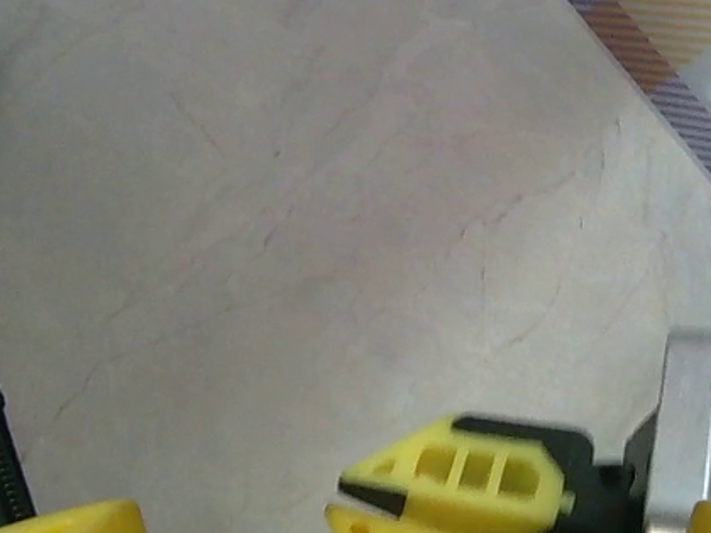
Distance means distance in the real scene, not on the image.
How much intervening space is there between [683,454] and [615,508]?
5.6cm

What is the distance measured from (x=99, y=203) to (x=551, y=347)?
24.8cm

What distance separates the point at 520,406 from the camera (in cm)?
35.3

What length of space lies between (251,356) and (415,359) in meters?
0.084

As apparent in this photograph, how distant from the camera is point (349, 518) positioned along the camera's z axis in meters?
0.177

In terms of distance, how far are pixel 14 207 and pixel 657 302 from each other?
1.206 ft

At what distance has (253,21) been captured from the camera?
37.1 centimetres

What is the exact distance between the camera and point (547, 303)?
15.13 inches

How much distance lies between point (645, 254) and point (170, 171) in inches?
11.92

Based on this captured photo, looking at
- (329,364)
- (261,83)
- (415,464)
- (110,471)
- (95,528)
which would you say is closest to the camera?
(95,528)

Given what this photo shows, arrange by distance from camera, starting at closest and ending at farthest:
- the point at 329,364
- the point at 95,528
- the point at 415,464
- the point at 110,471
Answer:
the point at 95,528 → the point at 415,464 → the point at 110,471 → the point at 329,364

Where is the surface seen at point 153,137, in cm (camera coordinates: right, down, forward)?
(-9.6, -6.1, 32.6)

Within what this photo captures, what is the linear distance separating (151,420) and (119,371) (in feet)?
0.081

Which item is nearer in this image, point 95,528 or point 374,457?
point 95,528

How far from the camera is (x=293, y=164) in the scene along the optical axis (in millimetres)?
350

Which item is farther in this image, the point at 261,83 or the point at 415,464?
the point at 261,83

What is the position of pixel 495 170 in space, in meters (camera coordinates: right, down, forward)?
(0.085, -0.059, 0.402)

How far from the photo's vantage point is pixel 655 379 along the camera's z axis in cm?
39.7

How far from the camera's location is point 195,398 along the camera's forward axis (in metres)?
0.292

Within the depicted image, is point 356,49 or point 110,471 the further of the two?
point 356,49

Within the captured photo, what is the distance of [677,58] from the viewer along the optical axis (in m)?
0.526

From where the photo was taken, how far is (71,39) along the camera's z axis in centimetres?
32.7

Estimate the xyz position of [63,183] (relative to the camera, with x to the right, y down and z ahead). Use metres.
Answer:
(-0.128, -0.036, 0.303)
